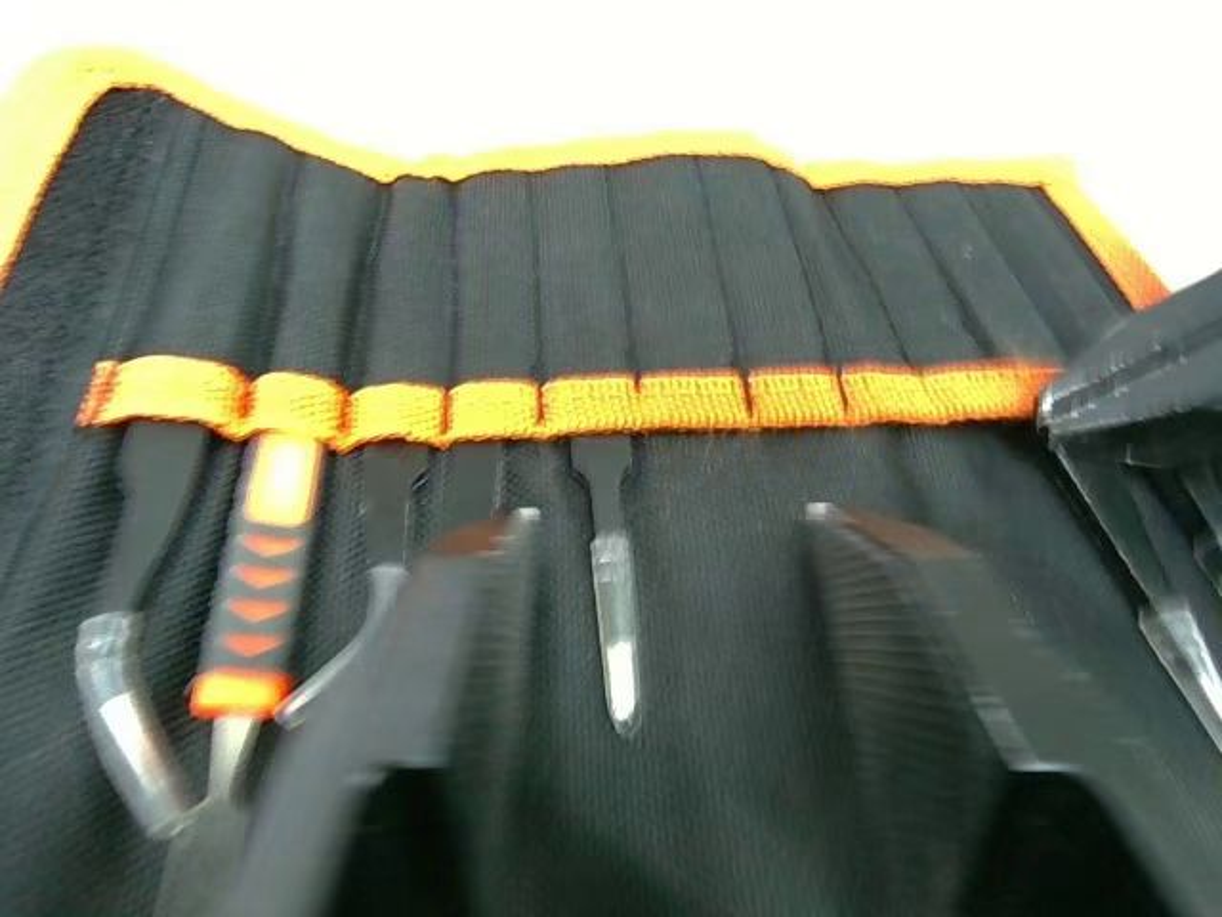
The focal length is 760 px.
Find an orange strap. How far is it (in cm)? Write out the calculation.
Position in the image: (184, 390)
Edge pixels: (85, 401), (1033, 408)
Size in pixels = √((1033 − 85)² + (408 − 401)²) = 948 px
Real size ≈ 14.9 cm
Depth = focal length × real size / size in pixels = 760 × 14.9 / 948 = 11.9 cm
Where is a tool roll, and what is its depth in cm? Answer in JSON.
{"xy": [787, 339], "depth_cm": 13.3}
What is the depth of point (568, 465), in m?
0.12
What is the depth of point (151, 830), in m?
0.08
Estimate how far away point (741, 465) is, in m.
0.12
